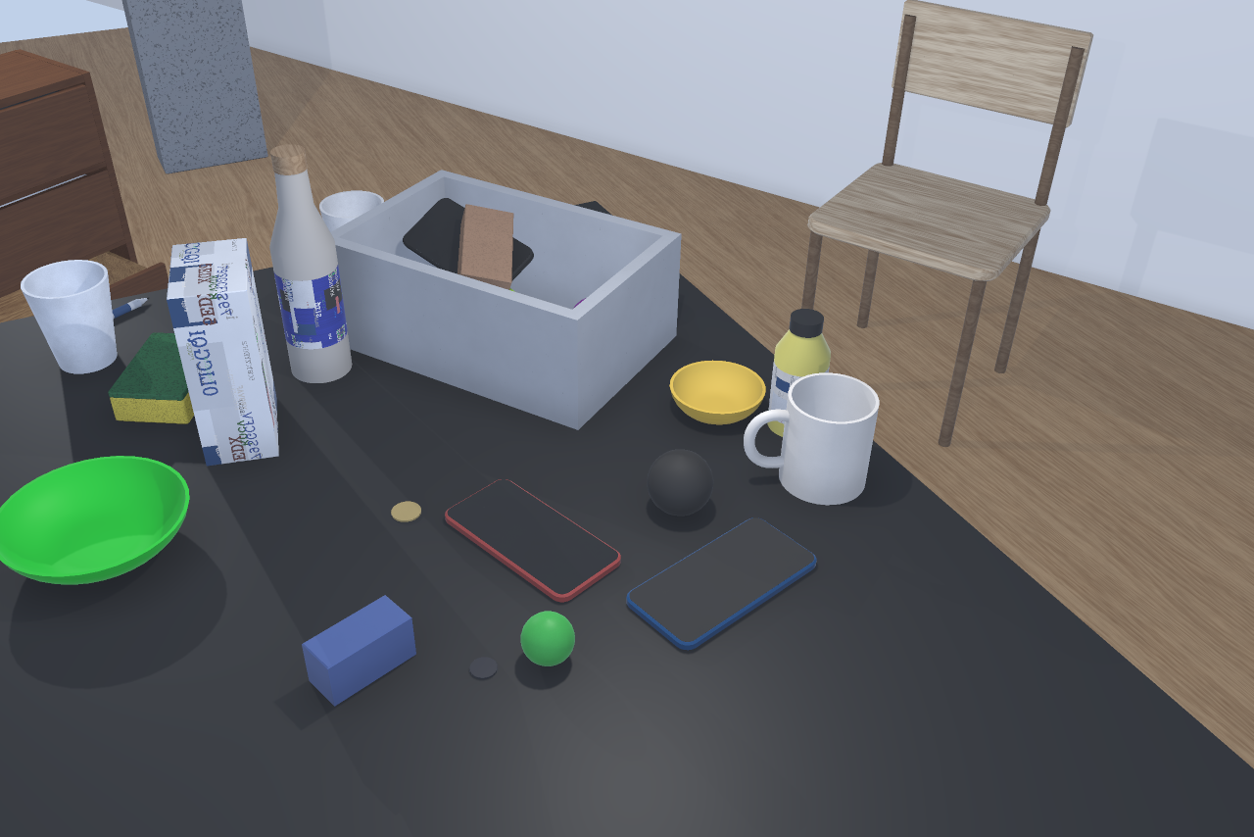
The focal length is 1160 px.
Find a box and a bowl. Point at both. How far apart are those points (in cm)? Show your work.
Box: pixel (486, 245), depth ~ 114.4 cm
Bowl: pixel (717, 391), depth ~ 114.7 cm
Offset across the image ~ 26.9 cm
Depth offset = 114.7 - 114.4 = 0.3 cm
Total distance = sqrt(offset across the image**2 + depth offset**2) = sqrt(26.9**2 + 0.3**2) = 26.9 cm
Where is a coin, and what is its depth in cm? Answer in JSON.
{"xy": [406, 512], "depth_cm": 99.3}
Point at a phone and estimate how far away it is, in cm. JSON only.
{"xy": [720, 582], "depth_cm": 92.1}
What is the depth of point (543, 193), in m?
3.765
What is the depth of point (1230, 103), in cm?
291.1
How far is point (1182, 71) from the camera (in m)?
2.937
